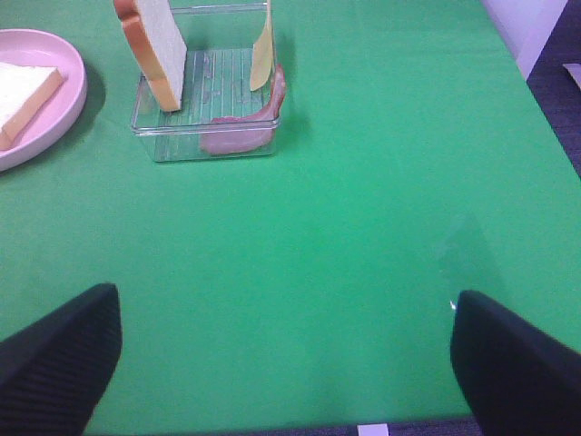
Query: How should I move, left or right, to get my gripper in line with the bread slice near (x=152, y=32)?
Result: left
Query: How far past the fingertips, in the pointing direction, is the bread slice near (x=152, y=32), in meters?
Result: 0.345 meters
